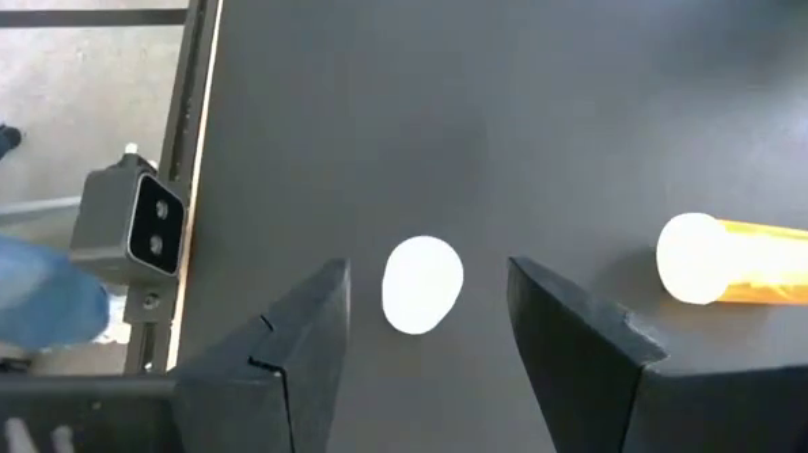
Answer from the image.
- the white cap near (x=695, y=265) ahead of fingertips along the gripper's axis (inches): 3.8
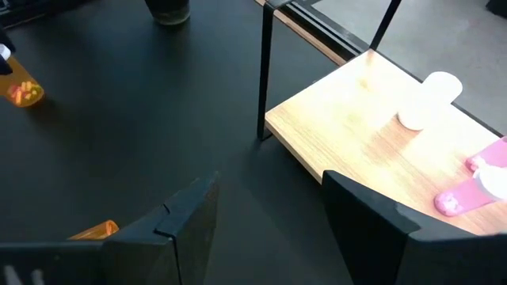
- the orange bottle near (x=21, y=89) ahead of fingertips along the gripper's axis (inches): 9.2
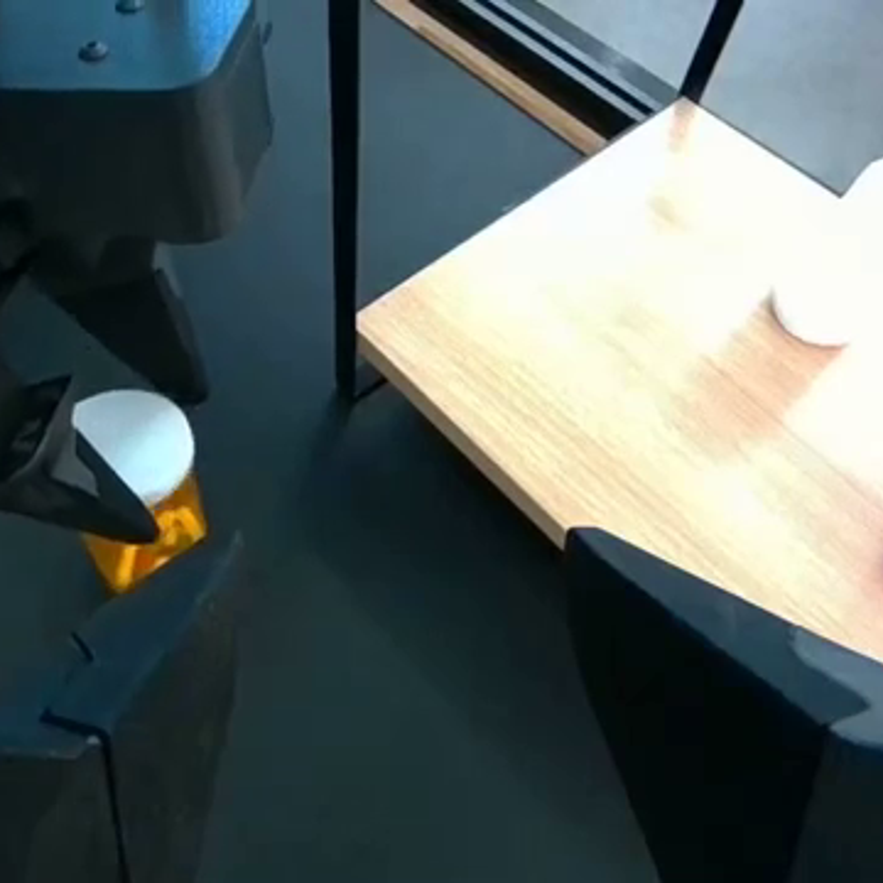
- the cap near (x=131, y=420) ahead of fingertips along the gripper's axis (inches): 5.4
